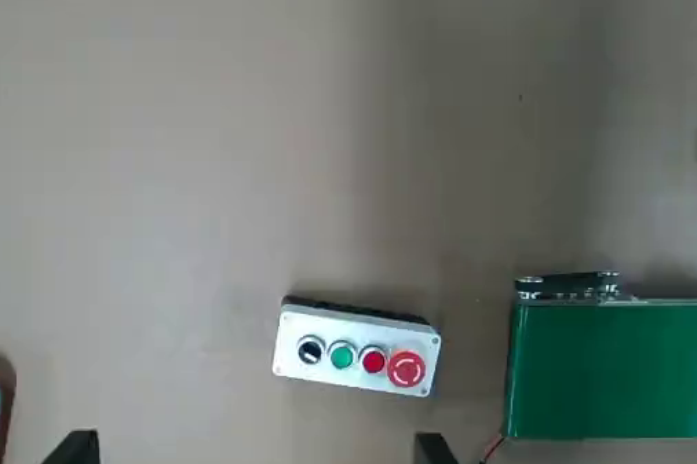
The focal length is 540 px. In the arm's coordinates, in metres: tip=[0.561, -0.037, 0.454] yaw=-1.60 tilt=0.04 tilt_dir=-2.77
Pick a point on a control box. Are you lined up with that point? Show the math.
Control box: pixel (358, 350)
Going straight down, the gripper lands at: (281, 245)
Error right in the image ≈ 0.081 m
Error up in the image ≈ -0.102 m
Image right, in the arm's axes = (cos(yaw), sin(yaw)) = (cos(-1.60), sin(-1.60)) = (-0.029, -1.000)
Image up, in the arm's axes = (-sin(yaw), cos(yaw)) = (1.000, -0.029)
Move = error right * image right + error up * image up = 0.081 * (-0.029, -1.000) + (-0.102) * (1.000, -0.029) = (-0.104, -0.078) m
New position = tip + move = (0.561, -0.037) + (-0.104, -0.078) = (0.457, -0.115) m
Length of the move = sqrt((-0.104)^2 + (-0.078)^2) = 0.130 m
Lined up (within 0.02 m)? 0.130 >= 0.02, so no
